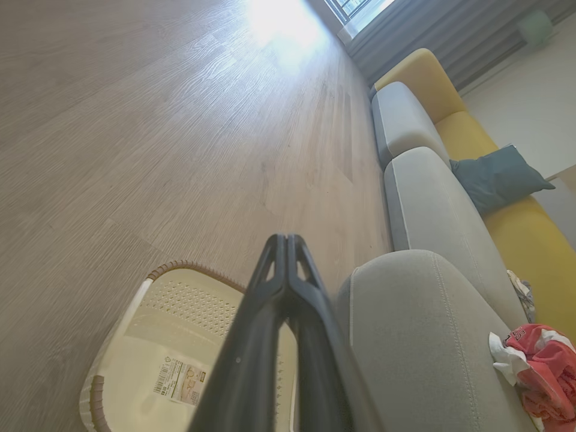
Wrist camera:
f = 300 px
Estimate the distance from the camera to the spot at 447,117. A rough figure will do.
About 266 centimeters from the camera.
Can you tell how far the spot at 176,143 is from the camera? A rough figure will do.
Its depth is about 72 centimeters.
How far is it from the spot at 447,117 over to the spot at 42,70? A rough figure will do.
Straight line: 294 centimeters.
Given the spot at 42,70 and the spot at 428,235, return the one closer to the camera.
That's the spot at 42,70.
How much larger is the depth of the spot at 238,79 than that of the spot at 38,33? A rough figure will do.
Just about 52 centimeters.
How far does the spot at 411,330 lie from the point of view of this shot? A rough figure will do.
Close to 58 centimeters.
